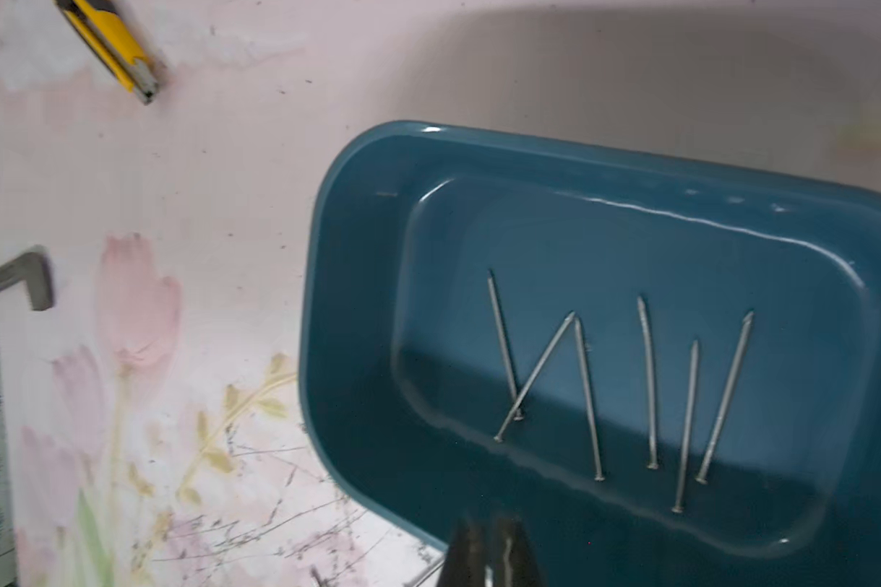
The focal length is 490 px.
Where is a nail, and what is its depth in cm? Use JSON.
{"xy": [747, 318], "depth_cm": 20.5}
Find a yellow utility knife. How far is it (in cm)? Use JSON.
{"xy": [82, 2], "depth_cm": 36.0}
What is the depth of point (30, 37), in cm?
42.7
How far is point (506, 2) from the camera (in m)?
0.240
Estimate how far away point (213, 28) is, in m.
0.330
